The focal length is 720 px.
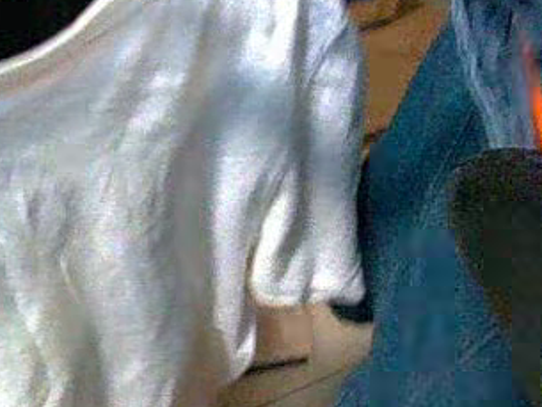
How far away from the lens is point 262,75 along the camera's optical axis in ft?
1.146

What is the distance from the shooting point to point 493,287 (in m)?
0.103

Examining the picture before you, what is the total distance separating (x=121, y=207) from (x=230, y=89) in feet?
0.255

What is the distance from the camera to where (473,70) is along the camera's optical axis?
233 mm

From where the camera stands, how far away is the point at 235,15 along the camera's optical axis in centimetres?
32.1

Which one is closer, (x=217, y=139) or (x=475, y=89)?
(x=475, y=89)

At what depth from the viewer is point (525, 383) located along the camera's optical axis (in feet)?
0.314

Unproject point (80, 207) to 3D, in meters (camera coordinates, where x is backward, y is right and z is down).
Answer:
(-0.331, -0.090, 0.002)

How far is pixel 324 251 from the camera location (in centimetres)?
45.0

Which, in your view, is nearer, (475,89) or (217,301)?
(475,89)

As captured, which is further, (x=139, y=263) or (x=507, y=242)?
(x=139, y=263)

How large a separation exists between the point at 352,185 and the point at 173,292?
0.121m

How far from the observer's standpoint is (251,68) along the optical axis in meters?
0.344

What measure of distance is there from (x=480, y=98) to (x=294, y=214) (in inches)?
7.58

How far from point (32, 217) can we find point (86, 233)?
0.101 feet

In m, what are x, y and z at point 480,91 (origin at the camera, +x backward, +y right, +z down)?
(-0.234, 0.065, -0.036)

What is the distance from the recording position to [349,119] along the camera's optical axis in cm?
40.1

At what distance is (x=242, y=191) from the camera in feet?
1.276

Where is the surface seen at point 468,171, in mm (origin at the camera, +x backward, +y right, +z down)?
(-106, 27, -5)

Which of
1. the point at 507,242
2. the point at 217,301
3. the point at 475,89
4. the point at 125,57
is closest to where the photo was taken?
the point at 507,242

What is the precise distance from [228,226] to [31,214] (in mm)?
120

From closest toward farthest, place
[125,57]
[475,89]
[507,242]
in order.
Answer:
1. [507,242]
2. [475,89]
3. [125,57]
